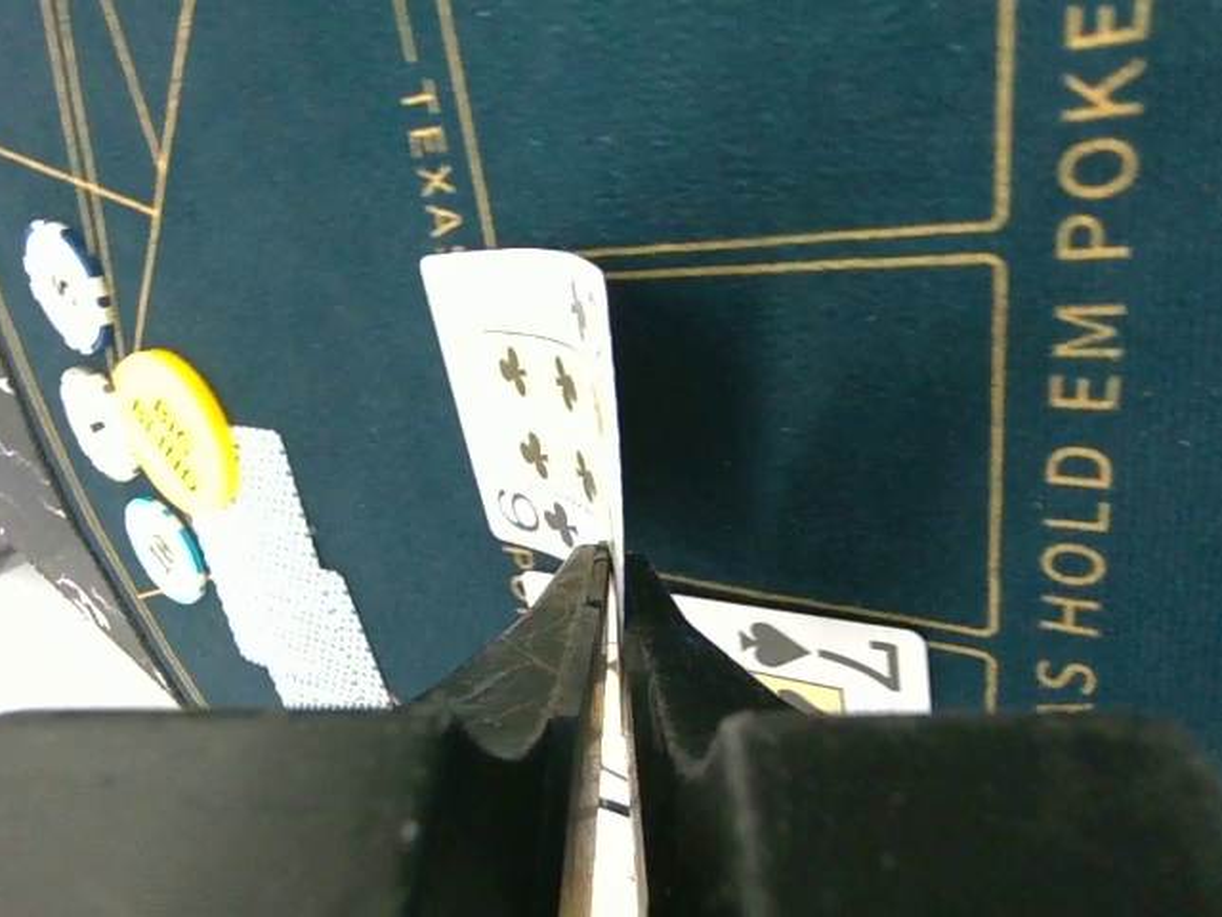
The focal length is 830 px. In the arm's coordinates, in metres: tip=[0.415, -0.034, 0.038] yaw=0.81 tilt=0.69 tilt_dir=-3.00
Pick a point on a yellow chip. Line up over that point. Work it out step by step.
Yellow chip: pixel (176, 421)
Where the gripper would land: (650, 531)
Offset right in the image ≈ -0.153 m
Offset up in the image ≈ -0.012 m, ignoring height (the point only appears above the landing spot because of the viewpoint)
Image right, in the arm's axes = (cos(yaw), sin(yaw)) = (cos(0.81), sin(0.81)) = (0.689, 0.724)
Image up, in the arm's axes = (-sin(yaw), cos(yaw)) = (-0.724, 0.689)
Move = offset right × image right + offset up × image up = -0.153 × (0.689, 0.724) + (-0.012) × (-0.724, 0.689) = (-0.097, -0.119) m
Goal = tip + move = (0.415, -0.034) + (-0.097, -0.119) = (0.318, -0.153) m
Length of the move = √((-0.097)² + (-0.119)²) = 0.154 m
Already lined up (within 0.02 m)? 0.154 ≥ 0.02, so no
